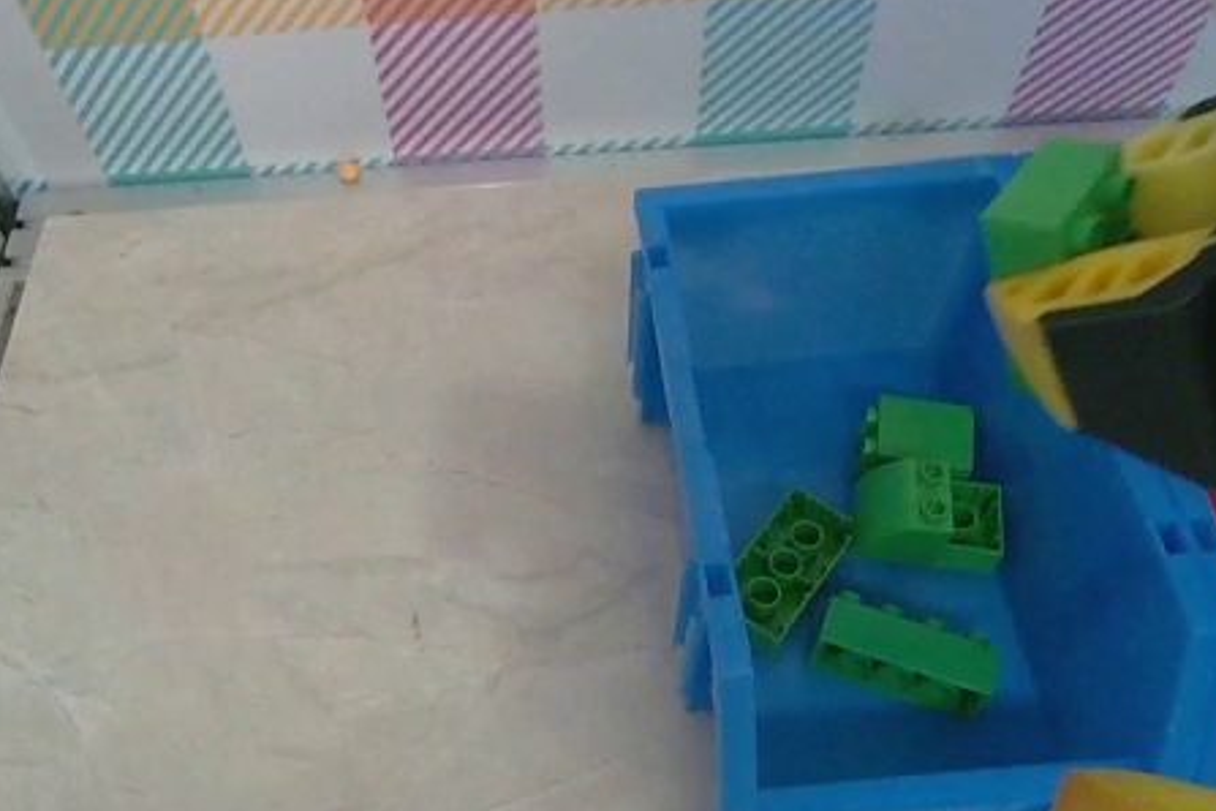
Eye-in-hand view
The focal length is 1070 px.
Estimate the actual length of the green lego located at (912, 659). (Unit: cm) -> 6.4
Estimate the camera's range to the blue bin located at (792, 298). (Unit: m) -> 0.469
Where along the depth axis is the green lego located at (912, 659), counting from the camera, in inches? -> 15.7
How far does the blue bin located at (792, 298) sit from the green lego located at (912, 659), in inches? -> 6.4
